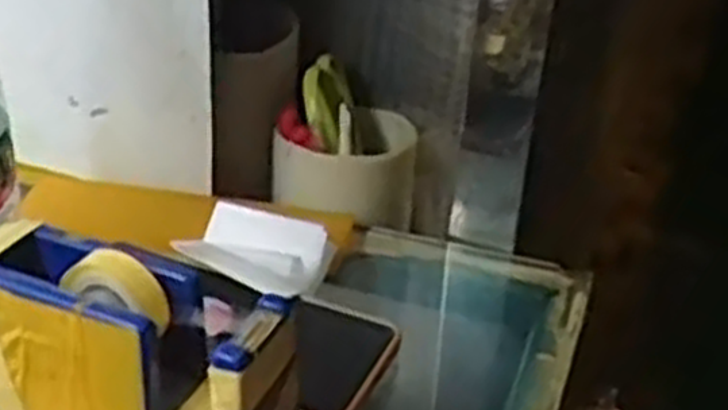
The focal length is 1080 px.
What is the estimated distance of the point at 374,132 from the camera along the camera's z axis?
688mm

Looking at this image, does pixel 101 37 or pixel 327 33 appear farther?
pixel 327 33

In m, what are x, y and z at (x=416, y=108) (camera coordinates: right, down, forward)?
(0.031, -0.058, 0.664)

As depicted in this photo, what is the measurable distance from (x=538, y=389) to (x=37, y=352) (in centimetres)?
22.7

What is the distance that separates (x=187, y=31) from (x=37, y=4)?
9.7 cm

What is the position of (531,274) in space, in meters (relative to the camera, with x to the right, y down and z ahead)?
(0.088, 0.037, 0.588)

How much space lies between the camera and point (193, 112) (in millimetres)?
595

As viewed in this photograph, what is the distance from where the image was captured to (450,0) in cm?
62.6

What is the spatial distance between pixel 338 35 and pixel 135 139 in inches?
6.09

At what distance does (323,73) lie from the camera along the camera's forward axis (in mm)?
631

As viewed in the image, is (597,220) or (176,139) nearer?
(176,139)

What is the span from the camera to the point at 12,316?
16.33 inches

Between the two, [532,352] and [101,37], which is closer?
[532,352]

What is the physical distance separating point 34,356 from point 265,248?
0.488 feet

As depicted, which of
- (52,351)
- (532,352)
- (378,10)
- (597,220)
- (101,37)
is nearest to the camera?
(52,351)

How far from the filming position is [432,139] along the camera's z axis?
66.9cm

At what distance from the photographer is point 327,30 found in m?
0.69

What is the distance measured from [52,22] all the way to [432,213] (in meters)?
0.26

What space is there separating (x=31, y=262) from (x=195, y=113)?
0.586 ft

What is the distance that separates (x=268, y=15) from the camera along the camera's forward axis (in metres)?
0.71

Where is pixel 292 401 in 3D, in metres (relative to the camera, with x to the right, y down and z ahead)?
(-0.028, 0.077, 0.419)

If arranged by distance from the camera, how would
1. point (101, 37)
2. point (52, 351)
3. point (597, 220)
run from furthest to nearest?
point (597, 220), point (101, 37), point (52, 351)

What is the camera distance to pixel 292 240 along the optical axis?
1.788 feet
